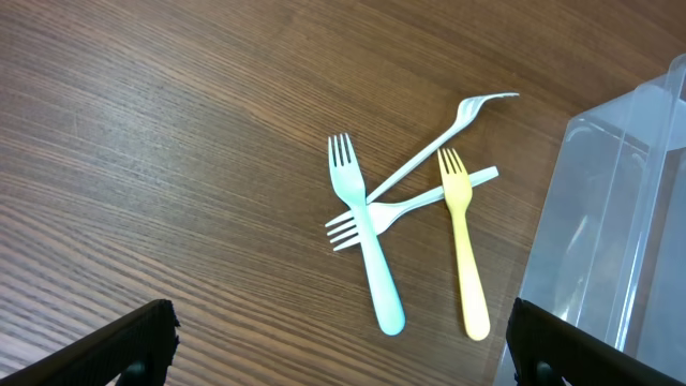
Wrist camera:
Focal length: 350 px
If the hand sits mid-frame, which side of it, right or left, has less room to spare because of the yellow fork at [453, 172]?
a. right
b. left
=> a
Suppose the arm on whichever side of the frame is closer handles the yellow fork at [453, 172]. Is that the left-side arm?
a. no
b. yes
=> a
